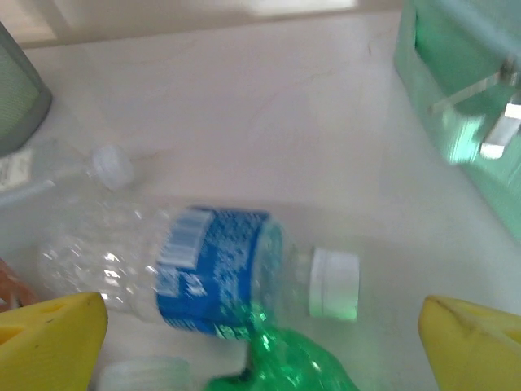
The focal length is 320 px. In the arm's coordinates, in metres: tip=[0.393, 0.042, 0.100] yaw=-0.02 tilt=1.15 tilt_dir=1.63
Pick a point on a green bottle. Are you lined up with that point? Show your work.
Green bottle: pixel (285, 362)
Where the gripper would land, going straight down: (280, 342)
Gap right in the picture ≈ 0.002 m
Gap up in the picture ≈ -0.007 m
Picture right, in the arm's axes = (cos(yaw), sin(yaw)) = (cos(-0.02), sin(-0.02)) = (1.000, -0.020)
Picture up, in the arm's axes = (-sin(yaw), cos(yaw)) = (0.020, 1.000)
Move = gap right × picture right + gap up × picture up = 0.002 × (1.000, -0.020) + (-0.007) × (0.020, 1.000) = (0.002, -0.007) m
Target = tip + move = (0.393, 0.042) + (0.002, -0.007) = (0.395, 0.035) m
Length of the move = √(0.002² + (-0.007)²) = 0.007 m
Lined up (within 0.02 m)? 0.007 < 0.02, so yes
